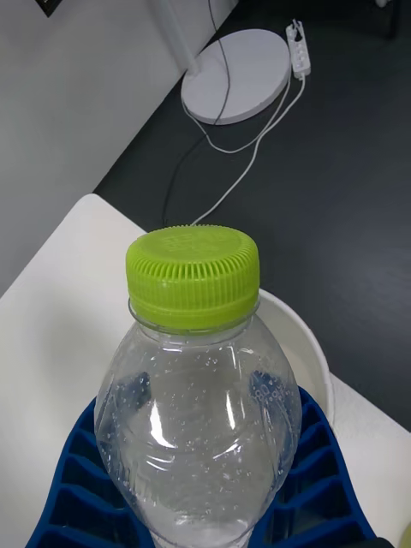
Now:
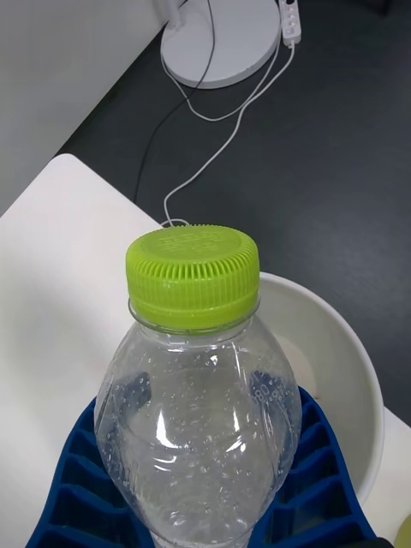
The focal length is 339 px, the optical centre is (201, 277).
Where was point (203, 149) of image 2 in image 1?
[223, 180]
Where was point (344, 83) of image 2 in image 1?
[355, 106]
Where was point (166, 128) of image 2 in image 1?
[188, 164]
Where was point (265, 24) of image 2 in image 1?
[276, 61]
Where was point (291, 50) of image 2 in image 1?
[302, 81]
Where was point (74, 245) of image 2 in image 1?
[97, 273]
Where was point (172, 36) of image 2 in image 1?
[191, 81]
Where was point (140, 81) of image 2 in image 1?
[164, 124]
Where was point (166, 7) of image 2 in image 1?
[184, 57]
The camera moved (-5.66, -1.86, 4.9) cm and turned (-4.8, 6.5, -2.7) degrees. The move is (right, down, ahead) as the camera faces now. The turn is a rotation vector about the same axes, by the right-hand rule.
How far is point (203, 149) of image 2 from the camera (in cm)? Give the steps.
In image 1: (223, 180)
Lens distortion: small
With the camera's turn undone = (223, 180) rotated by (4.8, -6.5, 2.7) degrees = (190, 149)
Shift in x = 190 - 203 = -13 px
Pixels from centre = 190 - 201 = -11 px
Depth = (focal length · move right - pixels from centre · move ahead) / shift = (339 · (-5.66) - (-11) · 4.9) / (-13) = (-1918.74 - (-53.9)) / (-13) = -1864.84 / (-13) = 143.4 cm
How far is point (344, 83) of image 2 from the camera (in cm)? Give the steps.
In image 1: (355, 106)
Lens distortion: small
With the camera's turn undone = (355, 106) rotated by (4.8, -6.5, 2.7) degrees = (325, 84)
Shift in x = 325 - 344 = -19 px
Pixels from centre = 325 - 201 = 124 px
Depth = (focal length · move right - pixels from centre · move ahead) / shift = (339 · (-5.66) - 124 · 4.9) / (-19) = (-1918.74 - 607.6) / (-19) = -2526.34 / (-19) = 133.0 cm
